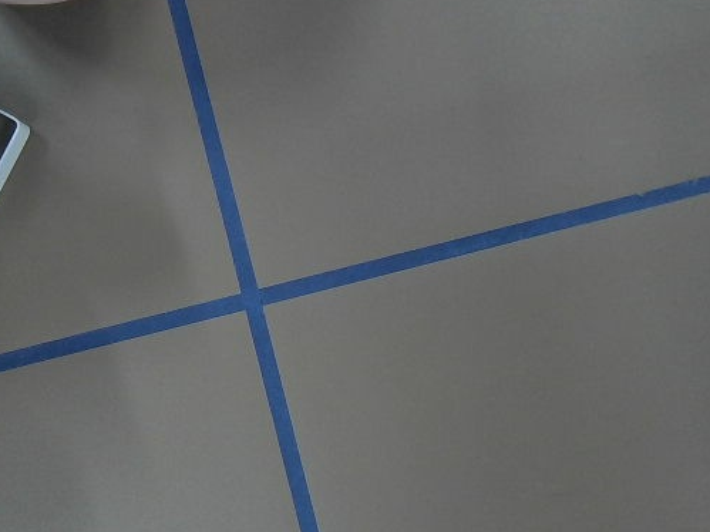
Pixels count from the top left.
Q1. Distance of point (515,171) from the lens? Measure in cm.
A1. 39.4 centimeters

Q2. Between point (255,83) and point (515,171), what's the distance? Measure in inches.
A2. 6.3 inches

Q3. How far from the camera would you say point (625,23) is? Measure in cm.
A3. 40.2 centimeters

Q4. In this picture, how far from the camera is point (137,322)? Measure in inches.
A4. 14.8 inches

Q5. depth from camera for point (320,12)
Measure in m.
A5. 0.390 meters

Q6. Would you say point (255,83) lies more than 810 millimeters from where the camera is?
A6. nope

